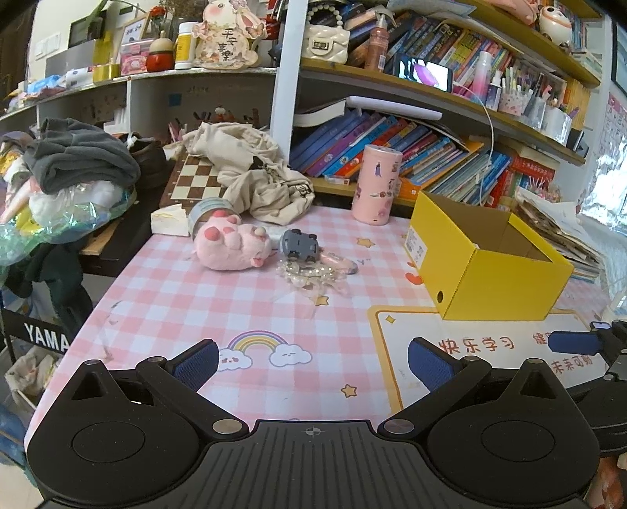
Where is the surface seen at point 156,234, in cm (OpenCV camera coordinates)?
(-28.5, -6.4, 47.1)

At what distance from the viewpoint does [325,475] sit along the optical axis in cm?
4.6

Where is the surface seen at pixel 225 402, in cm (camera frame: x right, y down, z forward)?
(-8.2, 12.2, 24.3)

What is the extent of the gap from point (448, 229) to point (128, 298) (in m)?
0.451

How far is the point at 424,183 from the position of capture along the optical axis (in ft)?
2.359

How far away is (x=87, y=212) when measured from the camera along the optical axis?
0.321m

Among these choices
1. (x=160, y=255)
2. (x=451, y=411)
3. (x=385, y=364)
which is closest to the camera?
(x=451, y=411)

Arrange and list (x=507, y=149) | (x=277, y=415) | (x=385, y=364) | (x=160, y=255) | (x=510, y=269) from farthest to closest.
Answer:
1. (x=507, y=149)
2. (x=160, y=255)
3. (x=510, y=269)
4. (x=385, y=364)
5. (x=277, y=415)

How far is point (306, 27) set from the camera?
0.456m

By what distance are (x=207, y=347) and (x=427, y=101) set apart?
2.539ft

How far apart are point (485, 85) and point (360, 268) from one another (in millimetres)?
585

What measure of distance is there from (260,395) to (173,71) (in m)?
0.706

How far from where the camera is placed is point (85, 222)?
1.052ft

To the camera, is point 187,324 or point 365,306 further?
point 365,306

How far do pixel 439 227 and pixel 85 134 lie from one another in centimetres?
59.8

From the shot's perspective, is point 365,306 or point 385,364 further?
point 365,306

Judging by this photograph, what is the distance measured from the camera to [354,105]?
0.566 m

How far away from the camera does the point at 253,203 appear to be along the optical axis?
1.778ft

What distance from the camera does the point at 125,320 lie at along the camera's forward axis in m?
0.300

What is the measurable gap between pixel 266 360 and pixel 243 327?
54 millimetres

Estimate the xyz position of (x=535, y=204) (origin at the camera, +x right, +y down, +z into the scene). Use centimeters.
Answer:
(59.7, -17.9, 61.2)

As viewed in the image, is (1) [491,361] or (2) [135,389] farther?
(1) [491,361]

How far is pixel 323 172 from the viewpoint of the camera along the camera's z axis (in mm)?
708
